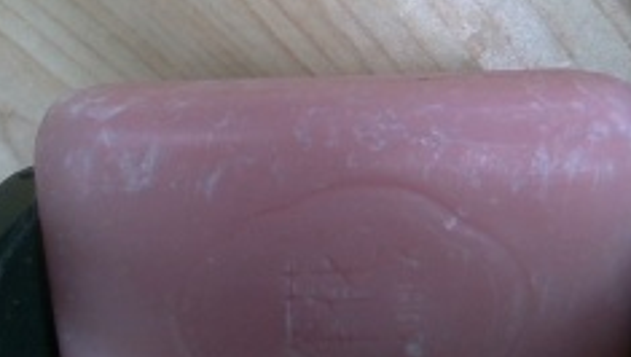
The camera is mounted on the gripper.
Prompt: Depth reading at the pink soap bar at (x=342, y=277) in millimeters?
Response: 69

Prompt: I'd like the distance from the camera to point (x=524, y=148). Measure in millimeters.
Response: 66

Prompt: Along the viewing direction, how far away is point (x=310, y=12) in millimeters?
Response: 104

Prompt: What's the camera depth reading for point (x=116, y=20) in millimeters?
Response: 103

